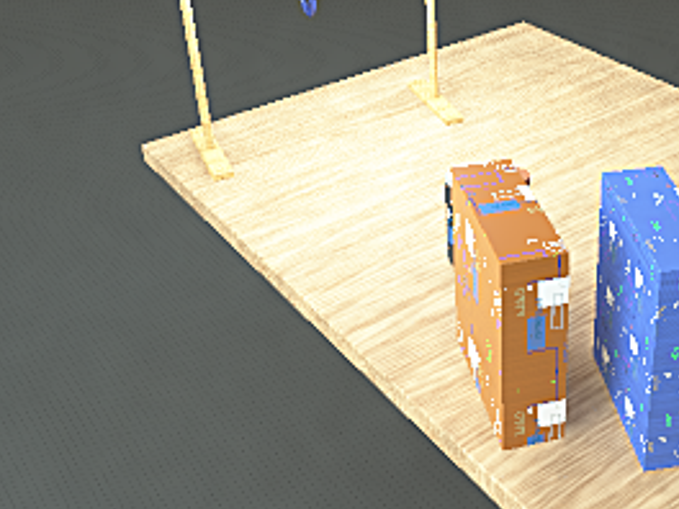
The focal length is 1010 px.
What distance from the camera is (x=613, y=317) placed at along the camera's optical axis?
96.9cm

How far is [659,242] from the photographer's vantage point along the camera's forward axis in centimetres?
83.9

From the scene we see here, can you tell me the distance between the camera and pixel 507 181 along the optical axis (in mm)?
963

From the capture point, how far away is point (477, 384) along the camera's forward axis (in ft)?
3.434

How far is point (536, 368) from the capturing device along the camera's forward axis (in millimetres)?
924

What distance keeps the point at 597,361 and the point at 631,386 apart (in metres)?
0.117

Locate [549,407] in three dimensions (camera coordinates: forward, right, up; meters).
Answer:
(0.953, 0.201, -0.145)

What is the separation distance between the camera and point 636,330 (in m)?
0.895

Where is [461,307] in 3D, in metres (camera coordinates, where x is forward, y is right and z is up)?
(1.060, 0.131, -0.055)

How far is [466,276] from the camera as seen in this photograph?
1.006 m

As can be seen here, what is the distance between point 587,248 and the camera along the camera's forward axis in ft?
4.053

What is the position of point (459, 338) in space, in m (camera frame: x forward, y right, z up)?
(1.105, 0.134, -0.091)

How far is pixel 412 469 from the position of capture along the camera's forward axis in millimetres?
1784

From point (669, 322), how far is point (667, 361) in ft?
0.139
